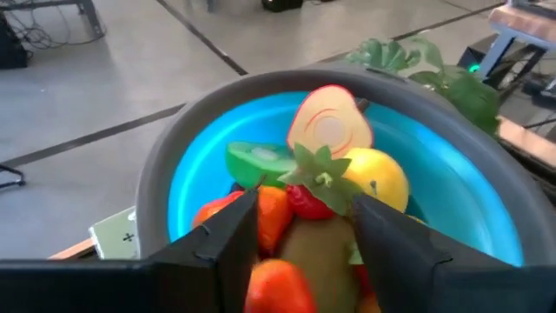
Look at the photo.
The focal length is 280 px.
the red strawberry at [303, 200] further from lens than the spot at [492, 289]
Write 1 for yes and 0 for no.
1
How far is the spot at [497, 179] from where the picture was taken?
The depth is 0.16 m.
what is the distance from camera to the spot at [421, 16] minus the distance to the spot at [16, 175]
About 2.27 m further away.
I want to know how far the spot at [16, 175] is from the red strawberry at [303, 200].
My estimate is 1.78 m.
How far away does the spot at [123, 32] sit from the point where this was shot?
Estimated at 2.60 m.
